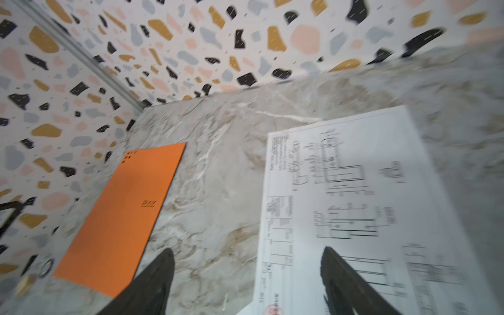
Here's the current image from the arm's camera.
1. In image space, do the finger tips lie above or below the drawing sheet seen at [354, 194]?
In the image, the finger tips are below the drawing sheet seen at [354, 194].
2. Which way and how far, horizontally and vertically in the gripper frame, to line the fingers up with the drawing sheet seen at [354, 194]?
Move 13.6 centimetres to the right and 5.3 centimetres down.
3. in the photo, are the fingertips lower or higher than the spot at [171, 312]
In the photo, the fingertips appear higher than the spot at [171, 312].
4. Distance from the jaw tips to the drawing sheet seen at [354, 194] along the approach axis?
Approximately 11.5 centimetres.
